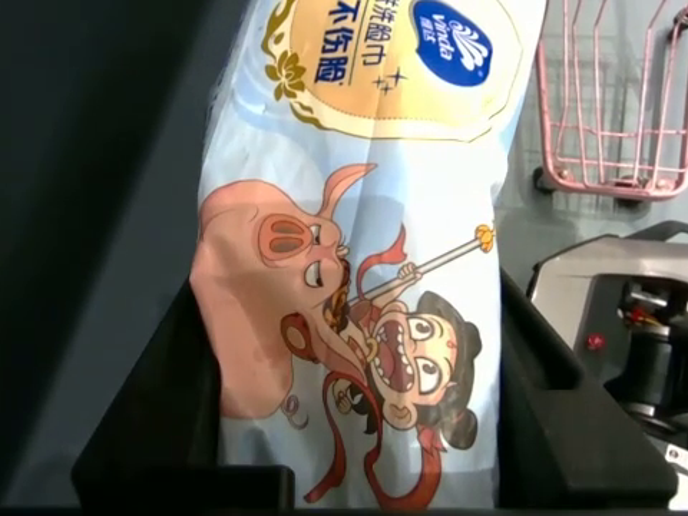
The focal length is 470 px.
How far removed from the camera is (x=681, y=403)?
2.828 ft

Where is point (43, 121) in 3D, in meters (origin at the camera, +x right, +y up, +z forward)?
(-0.164, 0.075, 0.244)

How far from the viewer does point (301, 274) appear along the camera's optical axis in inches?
3.64

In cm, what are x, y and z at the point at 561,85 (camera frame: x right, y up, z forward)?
(56.1, 44.9, 127.2)

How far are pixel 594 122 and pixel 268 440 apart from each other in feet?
4.527

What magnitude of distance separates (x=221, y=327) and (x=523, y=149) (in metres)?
1.253

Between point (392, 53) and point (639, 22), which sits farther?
point (639, 22)

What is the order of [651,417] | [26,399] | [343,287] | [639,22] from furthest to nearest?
[639,22] → [651,417] → [26,399] → [343,287]

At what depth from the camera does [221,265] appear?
3.79 inches

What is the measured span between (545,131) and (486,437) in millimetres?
1274

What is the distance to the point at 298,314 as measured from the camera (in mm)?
92

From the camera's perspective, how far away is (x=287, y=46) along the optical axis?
110 millimetres

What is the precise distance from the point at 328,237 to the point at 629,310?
3.409 feet

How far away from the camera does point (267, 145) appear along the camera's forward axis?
104 millimetres

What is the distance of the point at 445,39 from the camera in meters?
0.108

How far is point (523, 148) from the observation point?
1219mm

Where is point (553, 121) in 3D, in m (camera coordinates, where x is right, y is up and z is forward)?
(0.533, 0.349, 1.247)

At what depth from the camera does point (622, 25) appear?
4.347 ft

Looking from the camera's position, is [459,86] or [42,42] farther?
[42,42]

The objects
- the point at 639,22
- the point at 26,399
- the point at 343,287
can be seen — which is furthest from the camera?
the point at 639,22

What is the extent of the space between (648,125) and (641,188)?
8.14 inches

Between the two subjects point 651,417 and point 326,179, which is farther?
point 651,417

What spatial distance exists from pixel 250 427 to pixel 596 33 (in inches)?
60.56
